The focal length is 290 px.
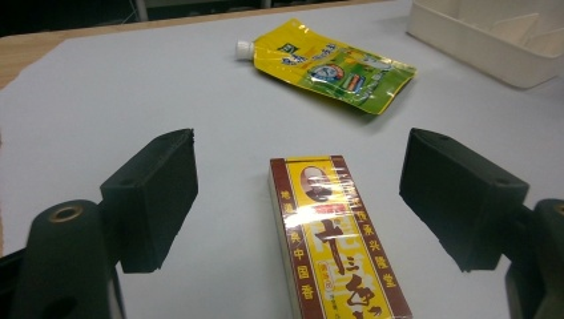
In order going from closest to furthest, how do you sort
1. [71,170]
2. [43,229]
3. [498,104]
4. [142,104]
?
[43,229]
[71,170]
[142,104]
[498,104]

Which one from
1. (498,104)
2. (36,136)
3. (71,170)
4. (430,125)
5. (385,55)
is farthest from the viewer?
(385,55)

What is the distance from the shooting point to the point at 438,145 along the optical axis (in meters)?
0.093

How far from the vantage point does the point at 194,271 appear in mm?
177

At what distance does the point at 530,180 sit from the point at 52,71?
0.500 meters

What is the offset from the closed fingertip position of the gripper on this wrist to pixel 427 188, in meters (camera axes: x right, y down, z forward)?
(0.044, 0.014, -0.012)

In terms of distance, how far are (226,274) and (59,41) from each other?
40.1 cm

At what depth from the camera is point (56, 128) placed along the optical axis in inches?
9.89

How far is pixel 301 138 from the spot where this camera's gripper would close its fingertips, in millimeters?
169

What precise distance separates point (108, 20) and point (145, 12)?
49.3 centimetres

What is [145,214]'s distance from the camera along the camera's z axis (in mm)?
71

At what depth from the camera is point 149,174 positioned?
0.073 metres

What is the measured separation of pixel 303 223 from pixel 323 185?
37 millimetres

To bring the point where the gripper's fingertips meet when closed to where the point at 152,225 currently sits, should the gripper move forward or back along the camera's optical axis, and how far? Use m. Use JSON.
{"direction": "back", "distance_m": 0.034}

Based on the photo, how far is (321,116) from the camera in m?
0.304

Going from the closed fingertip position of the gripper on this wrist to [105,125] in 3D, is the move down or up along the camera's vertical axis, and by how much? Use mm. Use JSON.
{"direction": "up", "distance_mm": 26}

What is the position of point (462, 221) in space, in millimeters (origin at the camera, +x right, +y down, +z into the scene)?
(52, 18, 83)

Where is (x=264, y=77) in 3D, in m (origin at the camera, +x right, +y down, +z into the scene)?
(-0.022, -0.099, 0.349)

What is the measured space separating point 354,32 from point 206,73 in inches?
10.91

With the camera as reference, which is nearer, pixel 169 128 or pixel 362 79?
pixel 169 128

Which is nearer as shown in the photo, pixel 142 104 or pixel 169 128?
pixel 169 128

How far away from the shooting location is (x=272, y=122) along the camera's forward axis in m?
0.288

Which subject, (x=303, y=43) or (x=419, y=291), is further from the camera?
(x=303, y=43)

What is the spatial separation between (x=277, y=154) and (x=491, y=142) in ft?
0.763

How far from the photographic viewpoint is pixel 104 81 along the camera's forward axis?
0.307m

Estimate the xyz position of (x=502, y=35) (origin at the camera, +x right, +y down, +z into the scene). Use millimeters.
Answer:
(329, -186, 428)

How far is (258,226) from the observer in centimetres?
20.4
